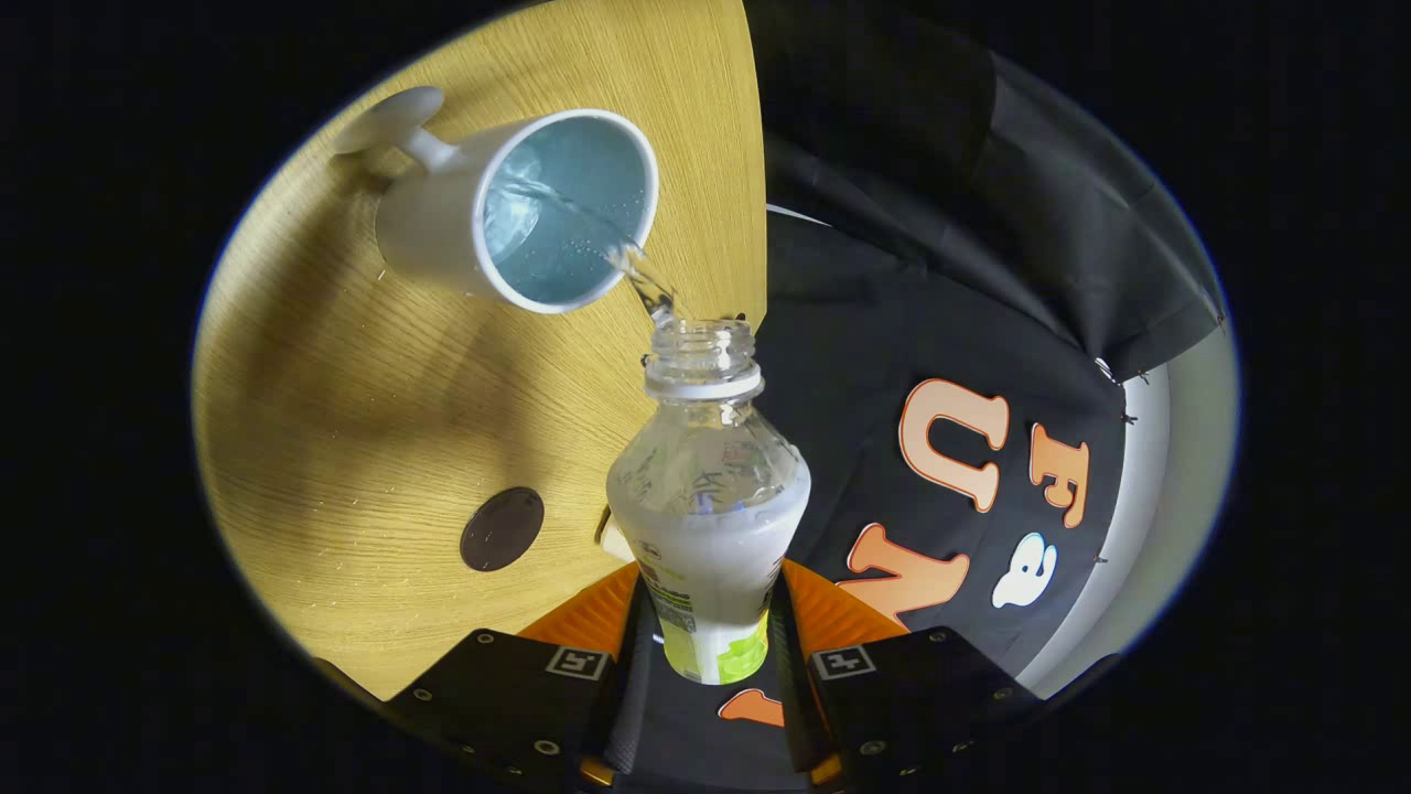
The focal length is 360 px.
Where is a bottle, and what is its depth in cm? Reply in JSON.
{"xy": [706, 518], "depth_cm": 8.1}
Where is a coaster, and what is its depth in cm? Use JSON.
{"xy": [502, 529], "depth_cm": 26.2}
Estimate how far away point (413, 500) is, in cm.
16.3
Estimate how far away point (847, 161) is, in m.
0.70
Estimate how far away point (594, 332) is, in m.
0.29
